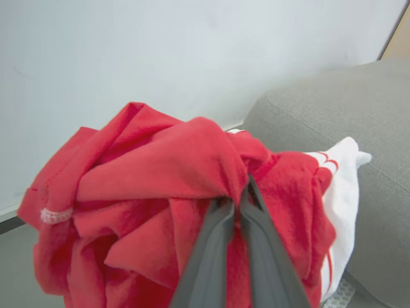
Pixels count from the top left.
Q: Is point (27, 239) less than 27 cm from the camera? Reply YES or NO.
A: NO.
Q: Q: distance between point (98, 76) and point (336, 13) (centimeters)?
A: About 93.7 cm.
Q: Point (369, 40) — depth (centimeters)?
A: About 109.1 cm.
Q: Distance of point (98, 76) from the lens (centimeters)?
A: About 50.5 cm.
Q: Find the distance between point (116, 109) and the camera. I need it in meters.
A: About 0.569 m.
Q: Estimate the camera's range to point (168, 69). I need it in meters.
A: About 0.585 m.
